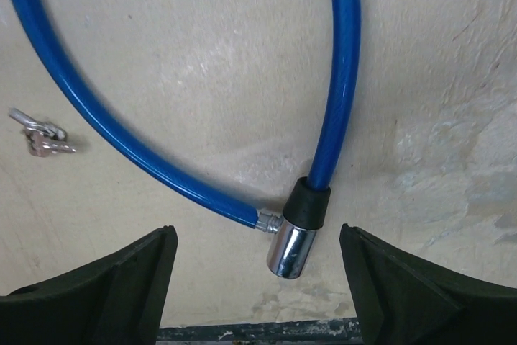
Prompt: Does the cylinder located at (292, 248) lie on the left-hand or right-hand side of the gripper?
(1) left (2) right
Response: 2

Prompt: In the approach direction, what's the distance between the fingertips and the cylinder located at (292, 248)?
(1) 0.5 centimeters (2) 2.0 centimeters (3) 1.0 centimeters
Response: 2

